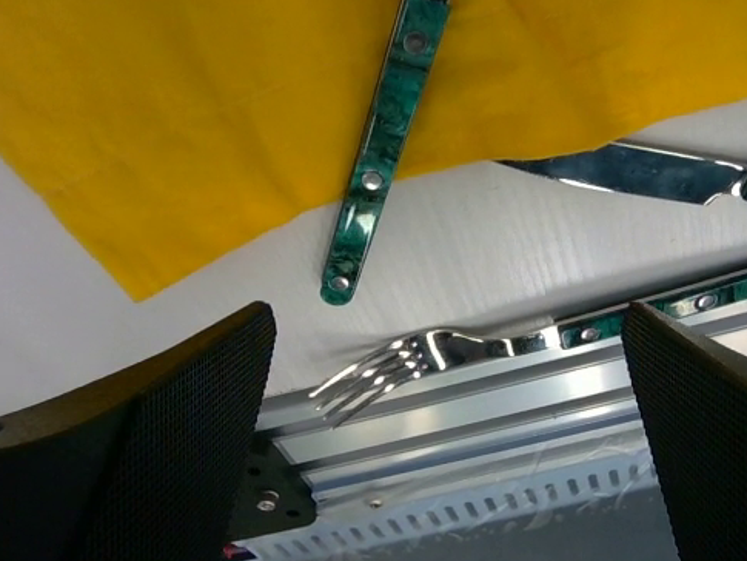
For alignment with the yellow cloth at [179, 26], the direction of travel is left.
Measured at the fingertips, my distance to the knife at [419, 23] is 0.08 m.
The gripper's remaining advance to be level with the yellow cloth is 0.06 m.
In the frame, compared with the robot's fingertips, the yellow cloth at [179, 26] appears higher.
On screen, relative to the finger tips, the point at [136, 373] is lower.
